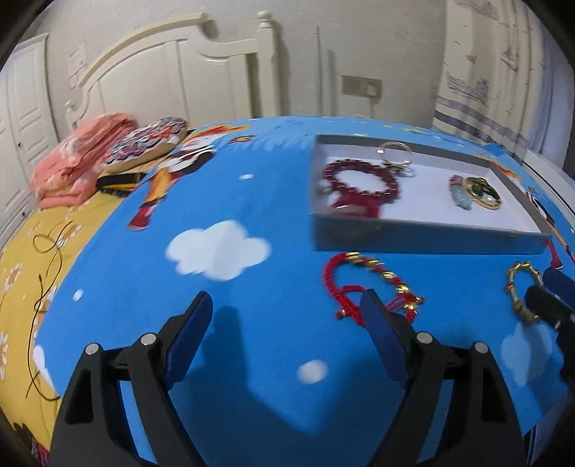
distance from the white headboard seen at (172, 72) to the blue cartoon-print cloth seen at (223, 244): 42.0 in
3D distance between the patterned pillow seen at (143, 144) and point (241, 355): 28.9 in
distance camera to the patterned pillow seen at (143, 144): 22.3 in
range to the blue cartoon-print cloth seen at (223, 244): 6.8 in
